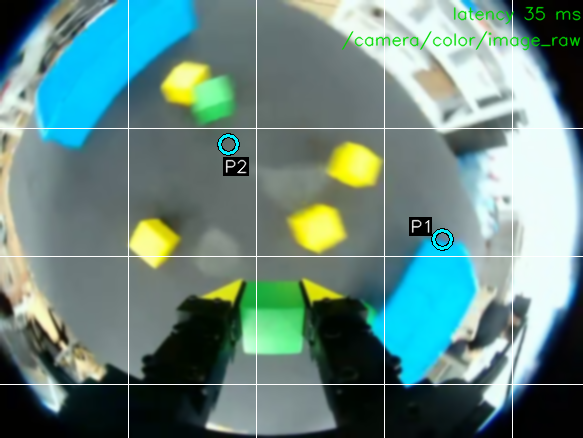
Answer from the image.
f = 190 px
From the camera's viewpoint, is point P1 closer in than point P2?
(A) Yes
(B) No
B
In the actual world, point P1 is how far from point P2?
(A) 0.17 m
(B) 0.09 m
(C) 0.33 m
C
